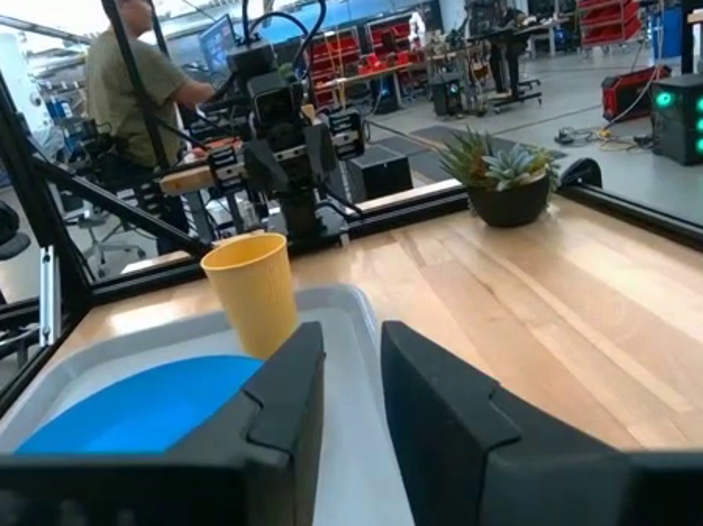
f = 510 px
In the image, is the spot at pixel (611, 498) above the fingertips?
no
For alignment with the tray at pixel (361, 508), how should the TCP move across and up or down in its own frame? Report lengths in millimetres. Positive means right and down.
20, 208
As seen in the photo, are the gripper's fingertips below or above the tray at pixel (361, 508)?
above
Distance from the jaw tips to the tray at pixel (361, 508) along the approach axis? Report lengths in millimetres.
150
